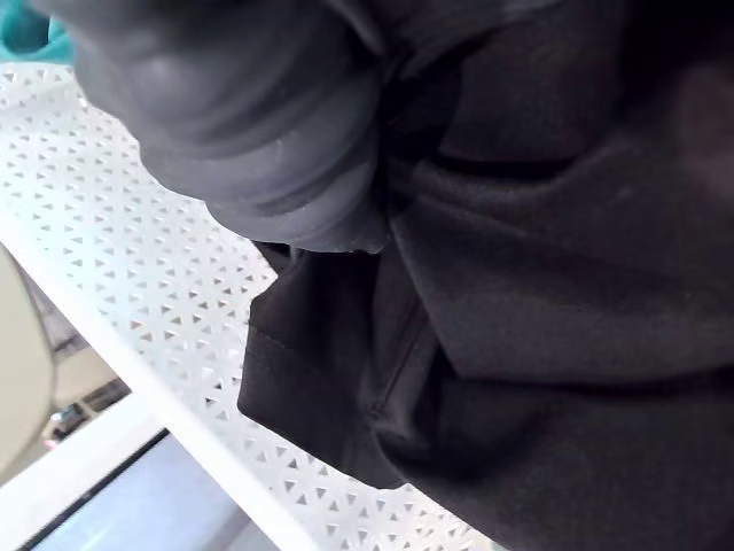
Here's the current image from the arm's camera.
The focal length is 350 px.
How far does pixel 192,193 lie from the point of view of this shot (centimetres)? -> 6.1 cm
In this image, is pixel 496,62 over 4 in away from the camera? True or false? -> false
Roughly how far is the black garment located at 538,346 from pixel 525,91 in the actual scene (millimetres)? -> 50 mm
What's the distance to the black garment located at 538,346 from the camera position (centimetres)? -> 6.9 cm
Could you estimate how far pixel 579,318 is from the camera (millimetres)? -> 64 mm
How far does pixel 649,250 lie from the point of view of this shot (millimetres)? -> 63 mm
